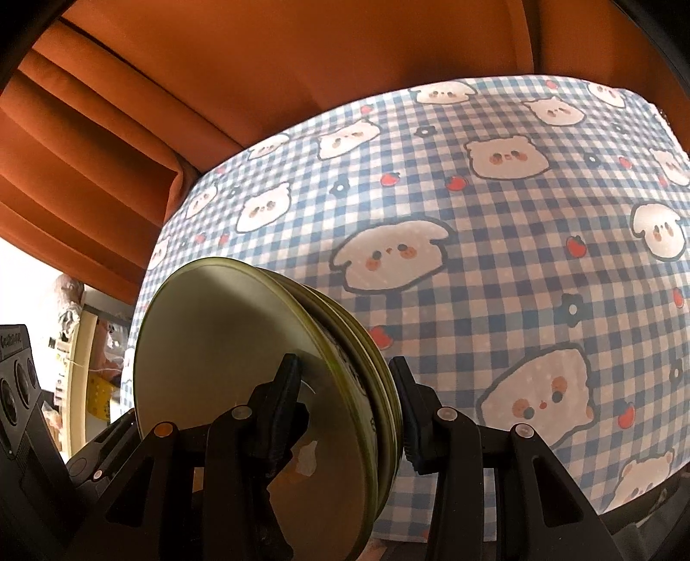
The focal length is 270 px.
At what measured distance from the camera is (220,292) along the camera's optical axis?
0.103 m

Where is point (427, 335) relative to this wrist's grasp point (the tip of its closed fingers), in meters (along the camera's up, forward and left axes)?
(0.004, 0.079, -0.068)

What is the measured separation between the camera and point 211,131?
1.363 ft

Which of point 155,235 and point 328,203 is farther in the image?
point 155,235

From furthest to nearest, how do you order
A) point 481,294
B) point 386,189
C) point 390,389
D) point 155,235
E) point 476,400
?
point 155,235, point 386,189, point 481,294, point 476,400, point 390,389

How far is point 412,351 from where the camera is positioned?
209 millimetres

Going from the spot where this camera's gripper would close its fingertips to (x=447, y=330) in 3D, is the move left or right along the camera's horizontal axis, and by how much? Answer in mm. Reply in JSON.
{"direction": "right", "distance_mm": 84}

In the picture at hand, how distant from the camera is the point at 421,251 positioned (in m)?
0.237

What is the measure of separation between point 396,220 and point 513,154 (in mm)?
171

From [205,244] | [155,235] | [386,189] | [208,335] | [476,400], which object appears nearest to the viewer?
[208,335]

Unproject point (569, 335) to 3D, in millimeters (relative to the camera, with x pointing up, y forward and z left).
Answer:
(-32, 154, -183)

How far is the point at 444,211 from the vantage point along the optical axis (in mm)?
242

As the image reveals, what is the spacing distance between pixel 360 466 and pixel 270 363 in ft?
0.231

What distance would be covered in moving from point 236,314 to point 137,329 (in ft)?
1.636

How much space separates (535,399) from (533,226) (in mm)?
154

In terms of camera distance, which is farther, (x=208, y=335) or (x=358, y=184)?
(x=358, y=184)

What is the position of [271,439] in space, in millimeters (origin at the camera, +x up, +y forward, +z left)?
(-41, 67, 20)

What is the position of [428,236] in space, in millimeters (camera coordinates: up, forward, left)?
(56, 239, -82)

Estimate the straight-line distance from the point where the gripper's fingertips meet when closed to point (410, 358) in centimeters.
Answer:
9.6

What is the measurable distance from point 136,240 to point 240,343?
0.828 m

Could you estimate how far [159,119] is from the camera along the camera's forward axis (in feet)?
1.102

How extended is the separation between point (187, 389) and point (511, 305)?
23.4 centimetres

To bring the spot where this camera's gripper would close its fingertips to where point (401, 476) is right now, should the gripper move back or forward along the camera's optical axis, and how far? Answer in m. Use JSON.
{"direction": "forward", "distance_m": 0.044}

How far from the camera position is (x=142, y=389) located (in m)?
0.102

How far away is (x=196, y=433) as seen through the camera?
0.216ft

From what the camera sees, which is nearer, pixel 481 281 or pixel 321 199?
pixel 481 281

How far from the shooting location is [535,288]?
180mm
